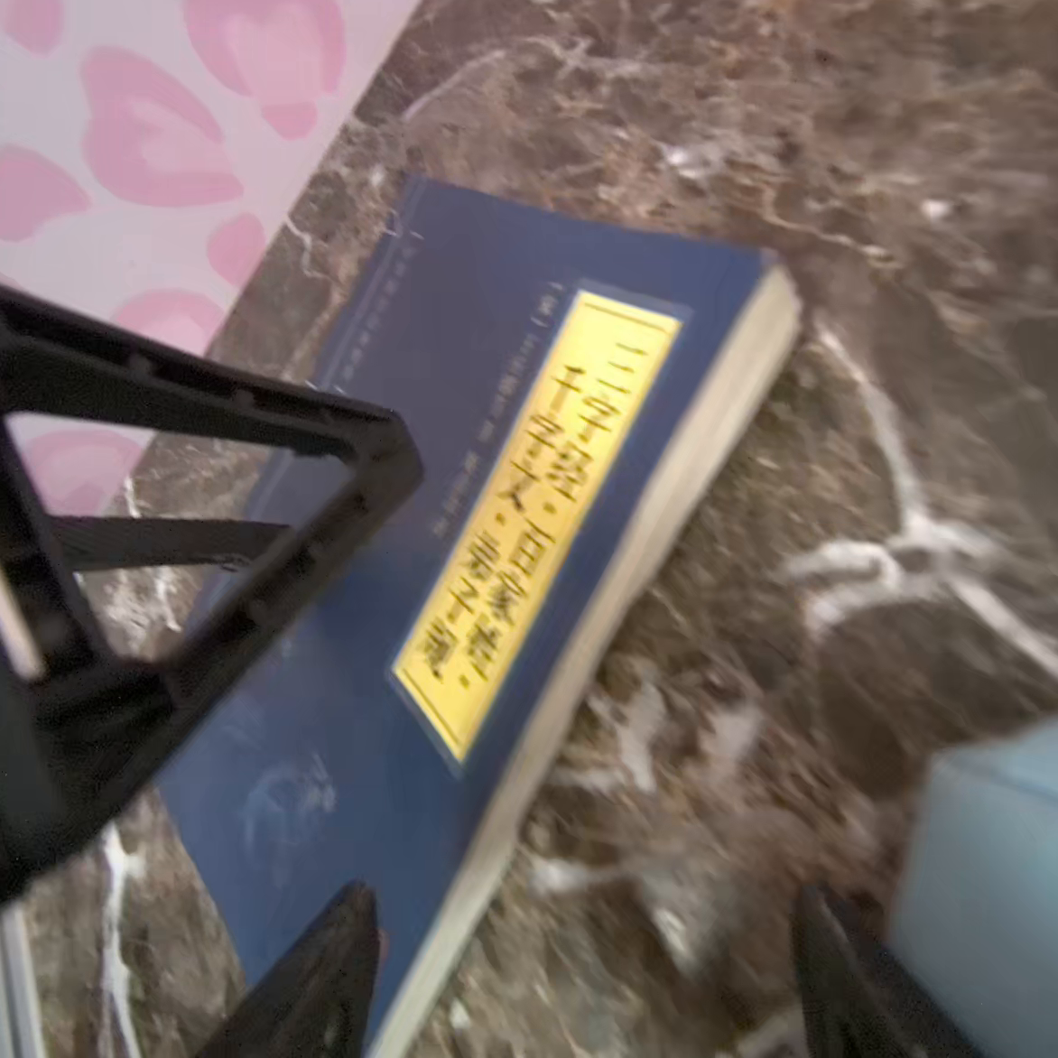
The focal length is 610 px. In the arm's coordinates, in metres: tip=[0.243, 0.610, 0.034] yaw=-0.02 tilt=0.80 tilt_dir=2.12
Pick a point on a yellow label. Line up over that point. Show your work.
Yellow label: pixel (541, 524)
Going straight down, the gripper lands at: (644, 825)
Offset right in the image ≈ -0.015 m
Offset up in the image ≈ 0.053 m
Image right, in the arm's axes = (cos(yaw), sin(yaw)) = (cos(-0.02), sin(-0.02)) = (1.000, -0.020)
Image up, in the arm's axes = (-sin(yaw), cos(yaw)) = (0.020, 1.000)
Move = offset right × image right + offset up × image up = -0.015 × (1.000, -0.020) + 0.053 × (0.020, 1.000) = (-0.014, 0.053) m
New position = tip + move = (0.243, 0.610) + (-0.014, 0.053) = (0.229, 0.663) m
Distance to move = √((-0.014)² + 0.053²) = 0.055 m
Lined up already (within 0.02 m)? 0.055 ≥ 0.02, so no
